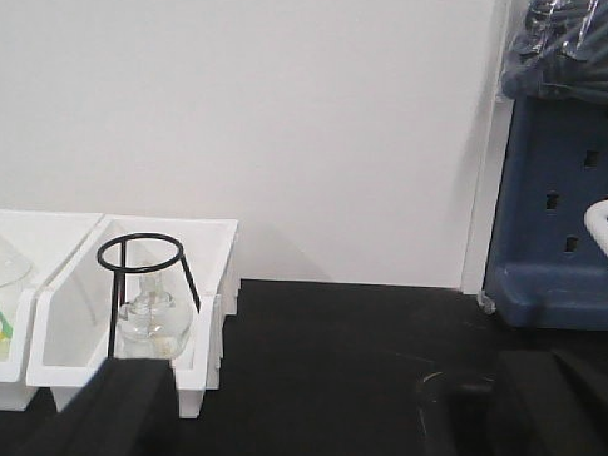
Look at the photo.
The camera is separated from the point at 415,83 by 71cm.
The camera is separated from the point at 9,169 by 78cm.
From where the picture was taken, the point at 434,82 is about 71cm away.
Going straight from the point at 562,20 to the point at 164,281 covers 46cm.
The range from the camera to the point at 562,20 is 59cm.
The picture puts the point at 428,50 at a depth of 70cm.
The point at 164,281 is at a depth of 62cm.
